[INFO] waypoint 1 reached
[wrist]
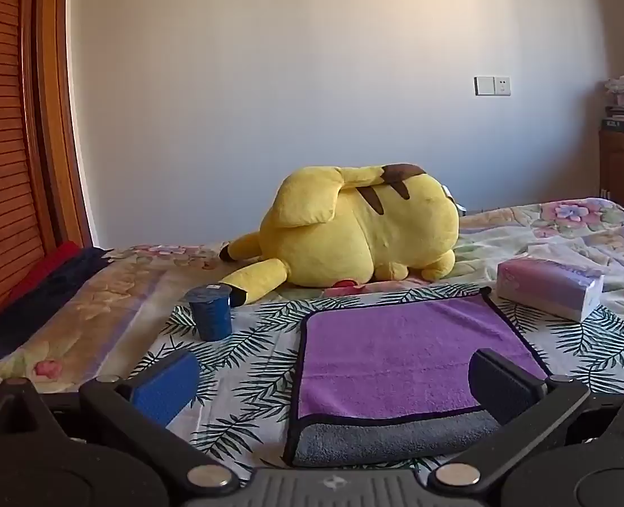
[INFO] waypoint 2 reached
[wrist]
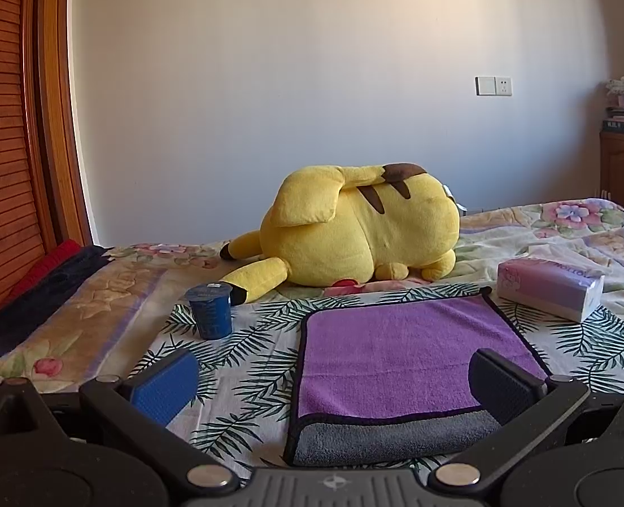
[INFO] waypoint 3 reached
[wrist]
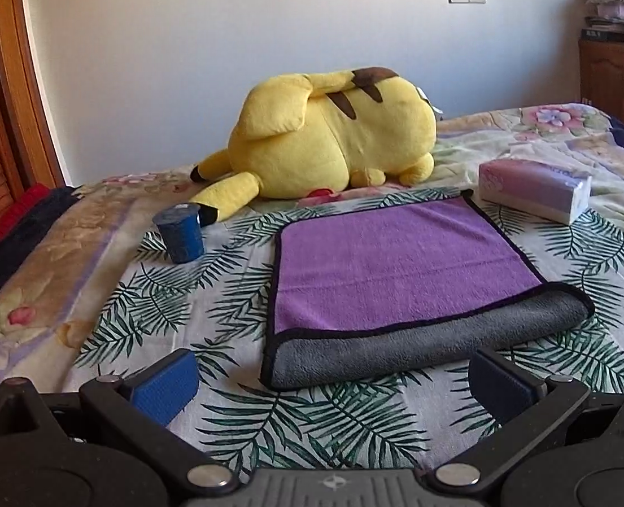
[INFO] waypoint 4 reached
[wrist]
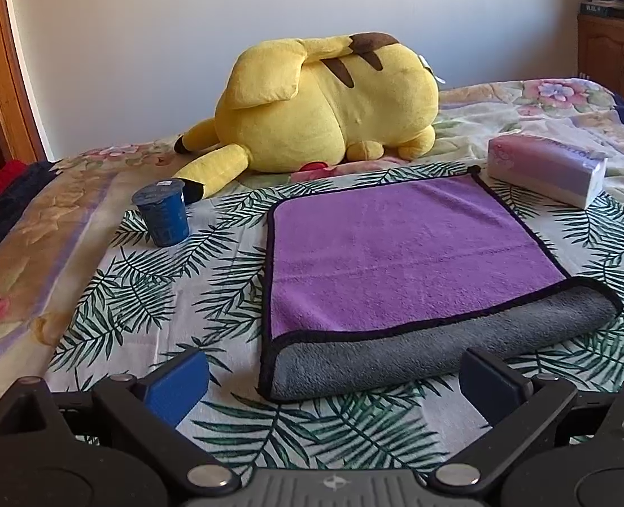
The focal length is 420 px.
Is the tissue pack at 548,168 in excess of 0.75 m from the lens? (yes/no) No
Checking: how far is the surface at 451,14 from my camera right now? 1.467 m
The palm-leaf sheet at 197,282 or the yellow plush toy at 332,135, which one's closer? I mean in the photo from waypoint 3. The palm-leaf sheet
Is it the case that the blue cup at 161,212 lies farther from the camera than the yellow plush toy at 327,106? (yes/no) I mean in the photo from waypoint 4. No
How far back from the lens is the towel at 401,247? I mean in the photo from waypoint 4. 0.426 m
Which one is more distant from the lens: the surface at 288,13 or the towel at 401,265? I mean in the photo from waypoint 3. The surface at 288,13
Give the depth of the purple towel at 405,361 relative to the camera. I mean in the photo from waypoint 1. 0.475 m
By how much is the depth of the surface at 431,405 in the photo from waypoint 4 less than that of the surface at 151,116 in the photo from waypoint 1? 1.454 m
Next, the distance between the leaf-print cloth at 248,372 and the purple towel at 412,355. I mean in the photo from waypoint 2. 0.200 m
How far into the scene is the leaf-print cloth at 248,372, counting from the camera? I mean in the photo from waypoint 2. 0.496 m
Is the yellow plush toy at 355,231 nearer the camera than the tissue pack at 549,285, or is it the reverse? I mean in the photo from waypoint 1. The tissue pack
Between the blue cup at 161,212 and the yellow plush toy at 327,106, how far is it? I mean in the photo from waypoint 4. 0.331 m
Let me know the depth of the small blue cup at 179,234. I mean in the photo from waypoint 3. 0.537 m
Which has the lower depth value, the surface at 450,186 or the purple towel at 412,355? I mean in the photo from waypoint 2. The purple towel at 412,355
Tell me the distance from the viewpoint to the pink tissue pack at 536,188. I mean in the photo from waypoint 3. 0.512 m
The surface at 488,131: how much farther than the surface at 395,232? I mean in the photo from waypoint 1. 0.917 m
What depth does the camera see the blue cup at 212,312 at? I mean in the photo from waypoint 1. 0.570 m
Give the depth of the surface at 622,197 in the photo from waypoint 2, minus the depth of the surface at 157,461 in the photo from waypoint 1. 1.470 m
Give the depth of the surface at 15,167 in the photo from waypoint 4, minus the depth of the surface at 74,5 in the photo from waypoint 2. -0.819 m
